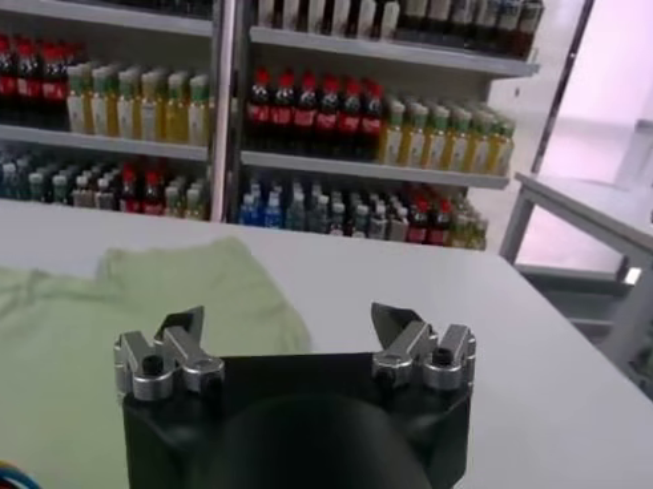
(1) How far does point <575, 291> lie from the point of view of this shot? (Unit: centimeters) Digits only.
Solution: 237.9
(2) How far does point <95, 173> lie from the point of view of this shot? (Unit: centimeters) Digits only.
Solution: 144.8
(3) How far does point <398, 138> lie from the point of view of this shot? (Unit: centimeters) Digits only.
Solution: 139.1
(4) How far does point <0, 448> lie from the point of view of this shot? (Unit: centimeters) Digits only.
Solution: 24.5
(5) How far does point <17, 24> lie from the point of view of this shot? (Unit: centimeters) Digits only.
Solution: 142.6
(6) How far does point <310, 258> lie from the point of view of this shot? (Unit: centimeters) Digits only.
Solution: 55.2
